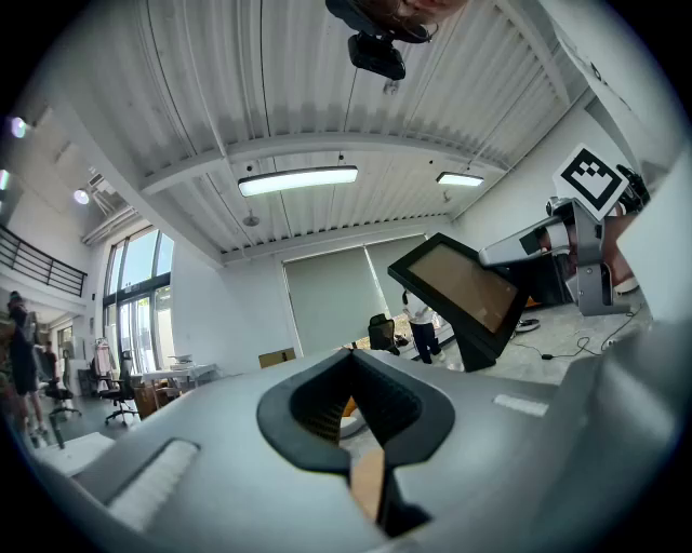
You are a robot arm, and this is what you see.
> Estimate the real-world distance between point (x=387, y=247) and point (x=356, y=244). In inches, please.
About 29.0 in.
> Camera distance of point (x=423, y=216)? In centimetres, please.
About 359.2 cm.
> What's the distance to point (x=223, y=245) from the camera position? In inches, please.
About 90.8 in.
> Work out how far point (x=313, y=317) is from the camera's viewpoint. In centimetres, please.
About 272.6 cm.
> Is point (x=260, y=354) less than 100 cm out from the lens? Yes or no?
No.
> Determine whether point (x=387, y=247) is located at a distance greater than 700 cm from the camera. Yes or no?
No.
